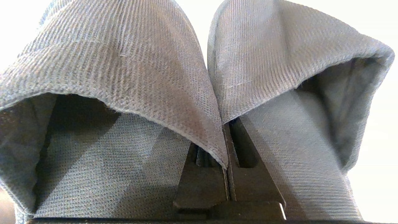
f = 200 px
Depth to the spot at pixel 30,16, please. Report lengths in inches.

15.8 in

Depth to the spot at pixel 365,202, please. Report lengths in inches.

21.6 in

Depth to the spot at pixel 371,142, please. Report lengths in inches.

19.4 in

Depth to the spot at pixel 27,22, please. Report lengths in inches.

15.9 in

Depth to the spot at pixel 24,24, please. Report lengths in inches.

16.0 in

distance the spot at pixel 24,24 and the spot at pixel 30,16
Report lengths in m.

0.023 m

